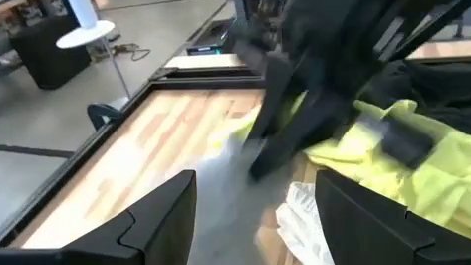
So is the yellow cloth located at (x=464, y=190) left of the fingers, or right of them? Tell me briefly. Pretty sure it's right.
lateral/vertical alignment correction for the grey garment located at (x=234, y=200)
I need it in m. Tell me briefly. Go 0.009 m to the left and 0.062 m down.
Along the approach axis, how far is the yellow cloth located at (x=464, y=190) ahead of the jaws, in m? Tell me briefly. 0.169 m more.
